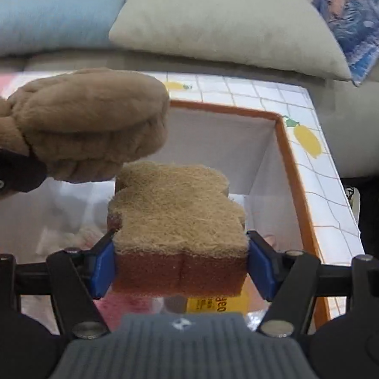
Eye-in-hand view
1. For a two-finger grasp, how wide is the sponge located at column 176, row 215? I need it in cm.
Around 5.9 centimeters
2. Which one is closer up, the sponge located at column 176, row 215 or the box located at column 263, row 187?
The sponge
